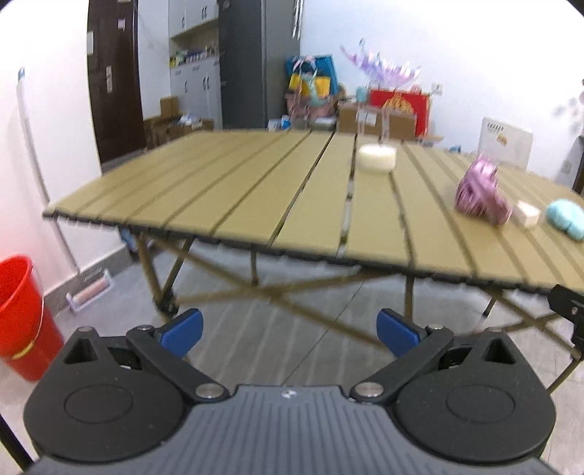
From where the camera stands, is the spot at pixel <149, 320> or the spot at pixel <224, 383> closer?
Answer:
Should be the spot at pixel <224, 383>.
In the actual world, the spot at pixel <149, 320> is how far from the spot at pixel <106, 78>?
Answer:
Roughly 2968mm.
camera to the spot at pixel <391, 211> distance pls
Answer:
It's roughly 283mm from the lens.
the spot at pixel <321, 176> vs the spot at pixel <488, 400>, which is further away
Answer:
The spot at pixel <321, 176>, by depth.
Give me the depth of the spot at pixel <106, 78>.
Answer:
The camera is 2103mm from the spot at pixel <106, 78>.
